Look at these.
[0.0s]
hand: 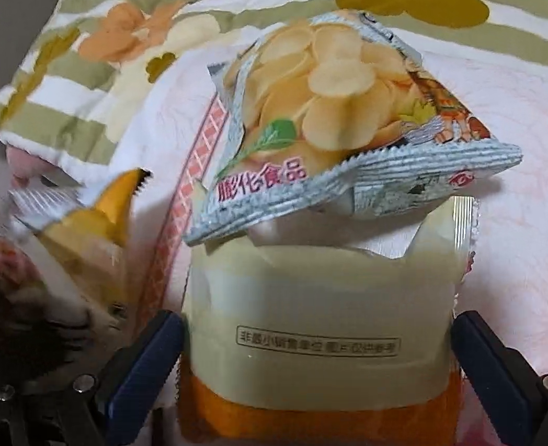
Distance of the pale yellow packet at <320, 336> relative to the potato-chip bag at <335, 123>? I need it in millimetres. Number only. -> 63
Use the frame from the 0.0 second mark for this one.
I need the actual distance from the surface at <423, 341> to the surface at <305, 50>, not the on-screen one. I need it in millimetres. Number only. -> 104
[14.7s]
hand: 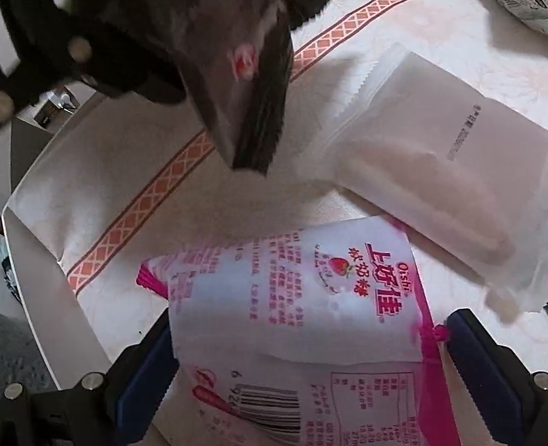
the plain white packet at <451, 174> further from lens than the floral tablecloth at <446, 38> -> no
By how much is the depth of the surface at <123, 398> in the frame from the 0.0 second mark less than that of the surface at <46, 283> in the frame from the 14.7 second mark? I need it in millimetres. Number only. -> 69
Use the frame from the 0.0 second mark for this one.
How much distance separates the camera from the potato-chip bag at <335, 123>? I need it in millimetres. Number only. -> 84
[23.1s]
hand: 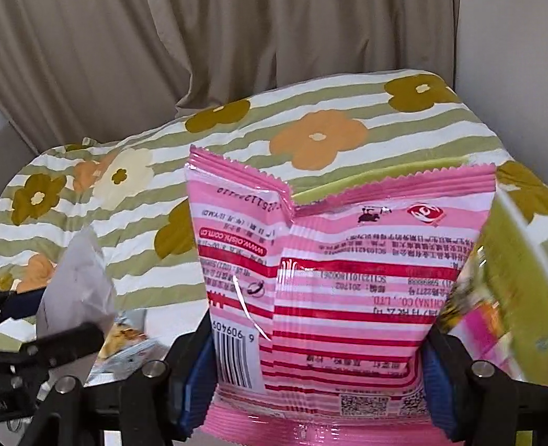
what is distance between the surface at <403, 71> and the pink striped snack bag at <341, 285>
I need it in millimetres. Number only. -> 1263
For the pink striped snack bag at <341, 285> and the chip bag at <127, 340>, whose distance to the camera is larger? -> chip bag
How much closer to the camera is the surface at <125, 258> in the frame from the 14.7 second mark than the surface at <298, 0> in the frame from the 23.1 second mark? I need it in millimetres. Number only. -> 905
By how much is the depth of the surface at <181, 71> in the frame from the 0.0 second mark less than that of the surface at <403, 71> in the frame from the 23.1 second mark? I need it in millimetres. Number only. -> 872
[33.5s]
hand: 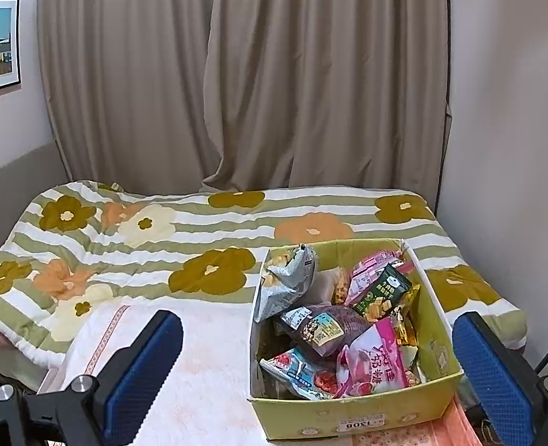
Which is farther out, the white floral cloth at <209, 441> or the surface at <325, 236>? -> surface at <325, 236>
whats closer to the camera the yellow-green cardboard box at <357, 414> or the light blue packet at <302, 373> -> yellow-green cardboard box
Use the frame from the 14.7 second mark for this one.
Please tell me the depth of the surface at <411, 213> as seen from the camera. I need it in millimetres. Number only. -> 100
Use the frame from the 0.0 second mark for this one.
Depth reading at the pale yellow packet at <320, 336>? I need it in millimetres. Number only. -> 93
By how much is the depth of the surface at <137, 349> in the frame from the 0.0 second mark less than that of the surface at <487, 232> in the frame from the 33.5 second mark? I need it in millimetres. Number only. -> 969
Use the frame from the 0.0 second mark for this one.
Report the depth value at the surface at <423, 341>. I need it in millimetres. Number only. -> 93
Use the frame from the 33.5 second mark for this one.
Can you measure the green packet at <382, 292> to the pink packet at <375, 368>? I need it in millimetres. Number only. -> 121
